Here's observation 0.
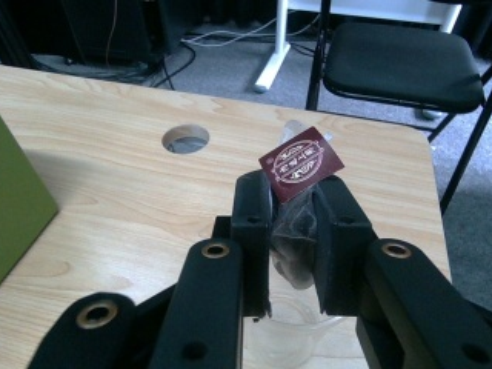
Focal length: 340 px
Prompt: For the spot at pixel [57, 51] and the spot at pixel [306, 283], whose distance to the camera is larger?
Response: spot at pixel [57, 51]

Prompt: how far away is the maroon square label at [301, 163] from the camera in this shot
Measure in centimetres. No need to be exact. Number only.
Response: 10

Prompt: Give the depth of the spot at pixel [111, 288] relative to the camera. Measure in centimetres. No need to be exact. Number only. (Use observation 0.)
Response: 24

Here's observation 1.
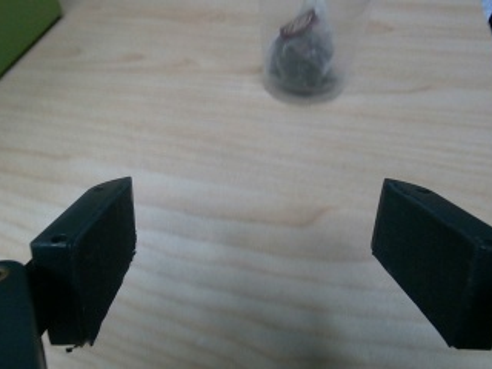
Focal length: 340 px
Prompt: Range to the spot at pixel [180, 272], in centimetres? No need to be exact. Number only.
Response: 13

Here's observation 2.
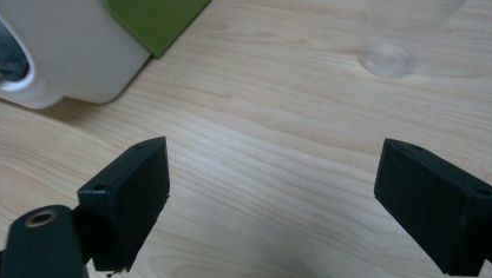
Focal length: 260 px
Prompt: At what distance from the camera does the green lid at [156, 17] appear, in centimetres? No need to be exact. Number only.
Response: 23

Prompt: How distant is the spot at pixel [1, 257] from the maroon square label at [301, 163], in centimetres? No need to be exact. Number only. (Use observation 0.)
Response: 24

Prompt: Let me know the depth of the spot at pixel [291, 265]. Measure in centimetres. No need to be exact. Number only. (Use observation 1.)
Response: 14

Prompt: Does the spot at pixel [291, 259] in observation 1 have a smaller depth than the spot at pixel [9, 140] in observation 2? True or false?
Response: true

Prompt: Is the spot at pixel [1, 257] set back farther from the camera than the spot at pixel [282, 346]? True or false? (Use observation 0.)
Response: true

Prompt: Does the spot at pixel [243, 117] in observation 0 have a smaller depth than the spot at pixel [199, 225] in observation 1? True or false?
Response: false

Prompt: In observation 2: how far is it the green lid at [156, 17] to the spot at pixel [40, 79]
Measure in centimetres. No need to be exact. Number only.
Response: 11

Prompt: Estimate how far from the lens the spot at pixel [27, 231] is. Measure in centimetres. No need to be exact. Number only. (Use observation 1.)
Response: 14

